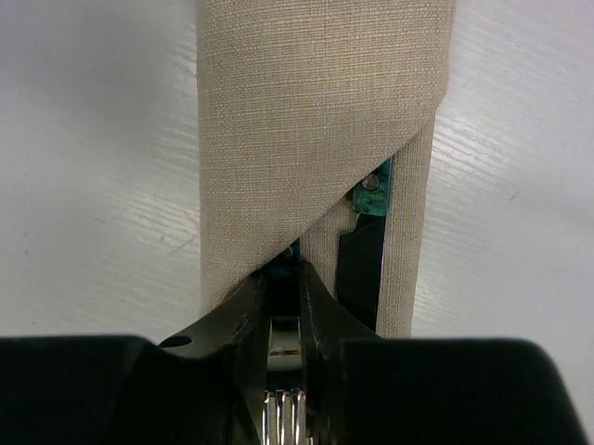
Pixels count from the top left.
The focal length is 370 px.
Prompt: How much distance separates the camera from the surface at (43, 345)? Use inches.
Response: 1.3 inches

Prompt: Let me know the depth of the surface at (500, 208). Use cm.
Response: 15.3 centimeters

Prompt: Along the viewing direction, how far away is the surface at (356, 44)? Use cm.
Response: 11.0 centimeters

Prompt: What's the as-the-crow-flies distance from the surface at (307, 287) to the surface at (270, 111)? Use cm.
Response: 5.6 centimeters

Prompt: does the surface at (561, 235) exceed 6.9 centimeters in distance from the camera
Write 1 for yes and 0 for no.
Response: 1

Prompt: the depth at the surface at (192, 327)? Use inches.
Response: 3.3 inches

